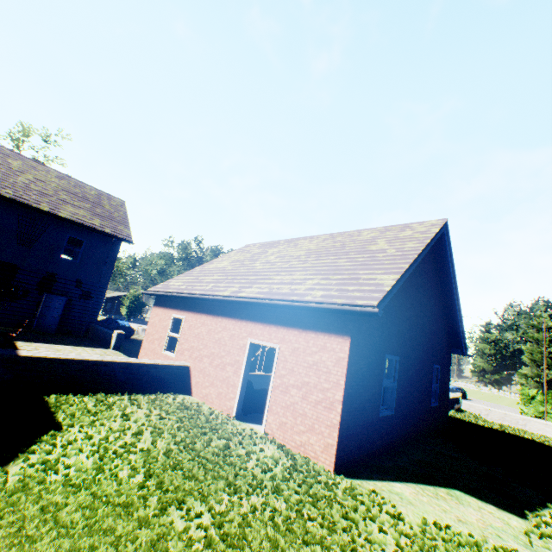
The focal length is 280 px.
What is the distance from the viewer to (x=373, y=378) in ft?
22.8

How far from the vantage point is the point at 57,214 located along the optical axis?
16.9 metres

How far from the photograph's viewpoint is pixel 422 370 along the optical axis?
32.5 feet

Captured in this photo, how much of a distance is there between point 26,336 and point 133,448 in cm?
1318

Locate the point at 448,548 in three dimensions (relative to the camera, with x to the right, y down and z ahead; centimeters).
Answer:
(236, 371, 377)

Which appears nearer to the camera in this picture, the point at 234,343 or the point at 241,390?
the point at 241,390

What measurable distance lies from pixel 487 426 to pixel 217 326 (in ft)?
48.0

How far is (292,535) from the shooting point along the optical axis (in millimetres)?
3432

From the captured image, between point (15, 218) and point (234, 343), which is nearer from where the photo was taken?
point (234, 343)

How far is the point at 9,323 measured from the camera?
50.8 ft

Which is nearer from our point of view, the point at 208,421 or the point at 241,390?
the point at 208,421

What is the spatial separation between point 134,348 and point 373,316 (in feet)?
64.5

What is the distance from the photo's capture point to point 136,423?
5875mm

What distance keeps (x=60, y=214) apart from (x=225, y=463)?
61.6 feet

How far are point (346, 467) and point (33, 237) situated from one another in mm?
19907

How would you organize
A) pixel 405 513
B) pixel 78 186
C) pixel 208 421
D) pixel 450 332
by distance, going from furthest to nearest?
pixel 78 186
pixel 450 332
pixel 208 421
pixel 405 513

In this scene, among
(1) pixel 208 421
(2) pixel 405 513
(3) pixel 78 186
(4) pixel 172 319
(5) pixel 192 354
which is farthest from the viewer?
(3) pixel 78 186

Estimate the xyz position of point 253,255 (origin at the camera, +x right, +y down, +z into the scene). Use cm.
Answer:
(-117, -104, 1409)

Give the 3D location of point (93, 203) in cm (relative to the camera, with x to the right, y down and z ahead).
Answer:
(-1366, -539, 2067)

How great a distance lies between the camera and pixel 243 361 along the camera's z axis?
8031 millimetres

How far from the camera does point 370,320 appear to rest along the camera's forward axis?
684cm

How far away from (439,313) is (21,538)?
13097 mm

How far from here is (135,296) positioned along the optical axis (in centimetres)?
4534
